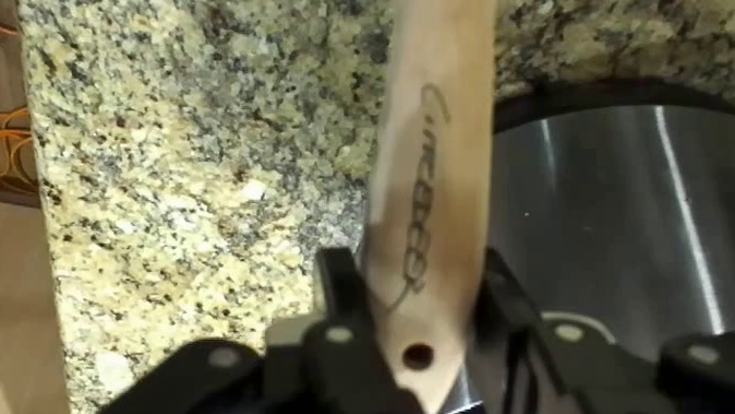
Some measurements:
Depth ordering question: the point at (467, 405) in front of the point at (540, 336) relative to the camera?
No.
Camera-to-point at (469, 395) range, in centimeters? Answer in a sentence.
The point at (469, 395) appears at a camera distance of 29.9 centimetres.
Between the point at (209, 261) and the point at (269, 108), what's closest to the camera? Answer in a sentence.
In this photo, of the point at (209, 261) and the point at (269, 108), the one closer to the camera is the point at (269, 108).
